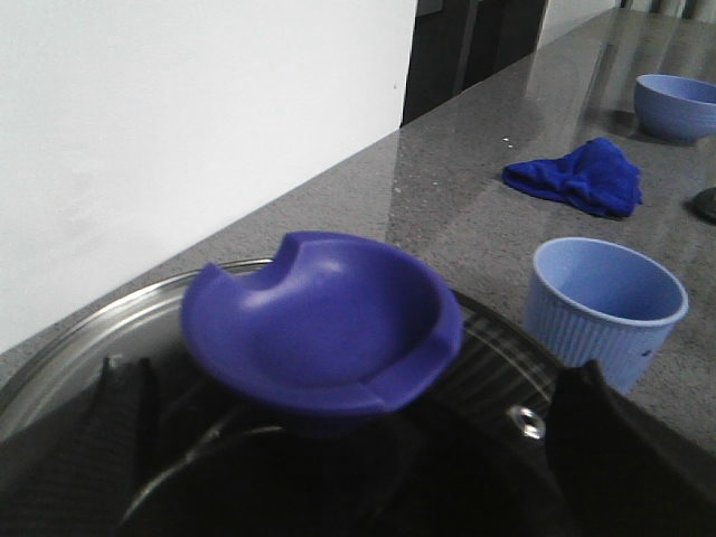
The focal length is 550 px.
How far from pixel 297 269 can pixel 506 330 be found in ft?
0.290

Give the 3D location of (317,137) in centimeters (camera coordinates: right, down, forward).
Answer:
(-4.6, -12.0, 60.8)

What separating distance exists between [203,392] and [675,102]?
2.701 feet

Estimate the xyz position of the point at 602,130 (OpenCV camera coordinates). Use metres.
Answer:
(0.377, -0.179, 0.861)

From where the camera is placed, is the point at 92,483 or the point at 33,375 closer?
the point at 92,483

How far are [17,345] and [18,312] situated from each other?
2.3 centimetres

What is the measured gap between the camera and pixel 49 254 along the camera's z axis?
14.37 inches

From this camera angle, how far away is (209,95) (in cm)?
44.1

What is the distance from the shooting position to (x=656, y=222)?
24.19 inches

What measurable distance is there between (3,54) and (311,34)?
293mm

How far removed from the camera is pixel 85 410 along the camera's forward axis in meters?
0.088

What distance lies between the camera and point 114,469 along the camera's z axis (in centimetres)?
8.7

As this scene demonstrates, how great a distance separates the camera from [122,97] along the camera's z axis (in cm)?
37.1

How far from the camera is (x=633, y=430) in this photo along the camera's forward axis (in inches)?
3.41

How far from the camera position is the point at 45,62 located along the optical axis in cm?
31.8

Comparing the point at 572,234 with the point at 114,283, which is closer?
the point at 114,283

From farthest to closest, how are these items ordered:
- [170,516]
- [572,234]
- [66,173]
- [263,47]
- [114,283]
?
1. [572,234]
2. [263,47]
3. [114,283]
4. [66,173]
5. [170,516]

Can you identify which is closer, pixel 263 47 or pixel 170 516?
pixel 170 516

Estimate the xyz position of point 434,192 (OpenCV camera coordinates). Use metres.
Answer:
(0.086, -0.060, 0.626)

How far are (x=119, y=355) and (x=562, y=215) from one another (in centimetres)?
52.9

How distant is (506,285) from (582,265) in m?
0.131

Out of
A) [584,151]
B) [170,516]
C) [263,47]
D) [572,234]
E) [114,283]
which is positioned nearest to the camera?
[170,516]

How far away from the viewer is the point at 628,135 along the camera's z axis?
2.787ft
